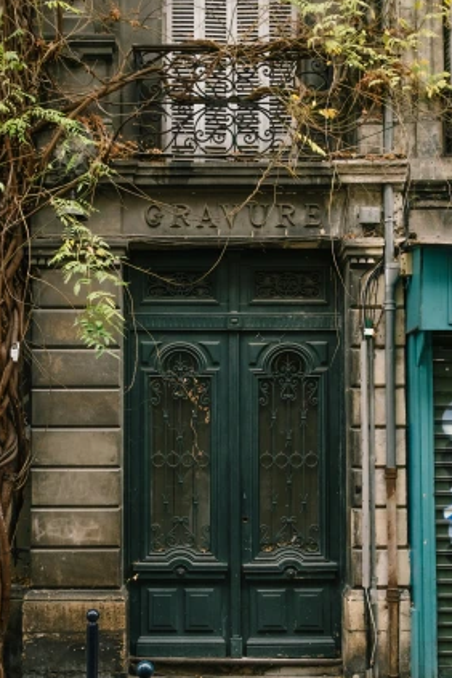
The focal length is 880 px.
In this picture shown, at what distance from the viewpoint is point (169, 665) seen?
26.9 ft

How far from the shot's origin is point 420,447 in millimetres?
8239

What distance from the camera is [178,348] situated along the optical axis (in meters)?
8.64

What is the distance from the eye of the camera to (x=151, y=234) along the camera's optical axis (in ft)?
27.6

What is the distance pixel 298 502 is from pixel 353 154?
334 centimetres

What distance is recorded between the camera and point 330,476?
8511mm

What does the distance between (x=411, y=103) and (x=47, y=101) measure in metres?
3.41

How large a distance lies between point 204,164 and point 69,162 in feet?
4.04

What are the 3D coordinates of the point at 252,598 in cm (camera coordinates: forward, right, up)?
(836, 26, -252)

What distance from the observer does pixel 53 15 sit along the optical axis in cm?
846

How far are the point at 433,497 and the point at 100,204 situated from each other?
4.18 metres

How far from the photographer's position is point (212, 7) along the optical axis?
30.2 ft

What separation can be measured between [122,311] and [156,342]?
0.44 m

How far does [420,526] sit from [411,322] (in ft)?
6.25

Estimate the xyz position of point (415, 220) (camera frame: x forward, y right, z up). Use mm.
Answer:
(8505, 1790, 1105)

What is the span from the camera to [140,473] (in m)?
8.41

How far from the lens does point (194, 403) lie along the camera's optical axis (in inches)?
336

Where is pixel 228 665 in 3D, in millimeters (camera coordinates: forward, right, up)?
(8196, 26, -3141)
